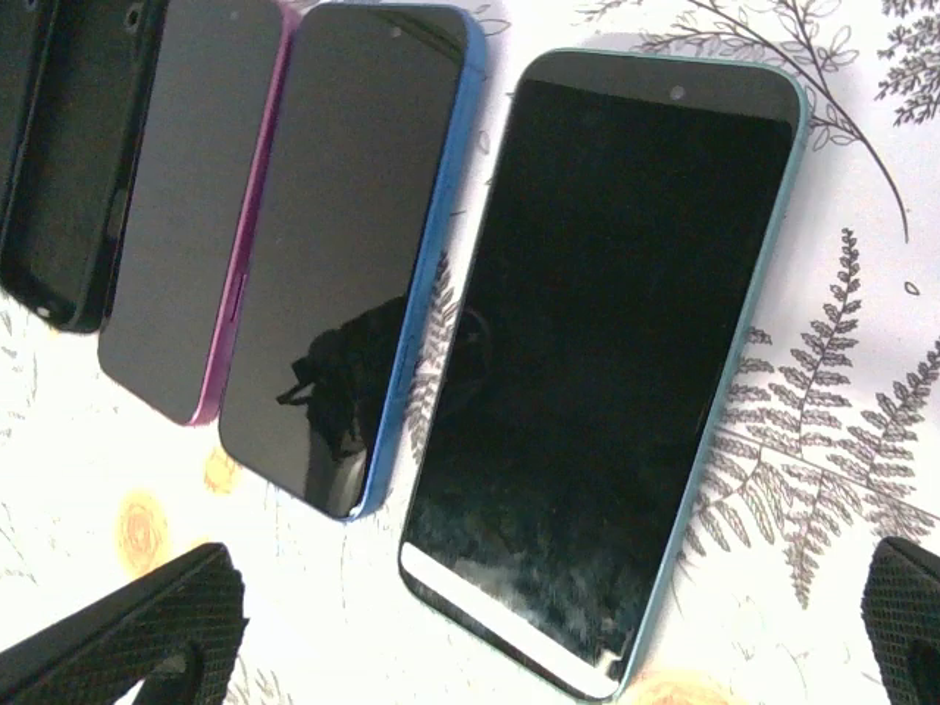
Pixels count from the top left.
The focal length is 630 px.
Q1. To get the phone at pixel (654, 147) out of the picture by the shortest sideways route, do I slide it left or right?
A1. right

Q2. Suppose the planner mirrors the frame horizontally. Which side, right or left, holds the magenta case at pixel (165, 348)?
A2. right

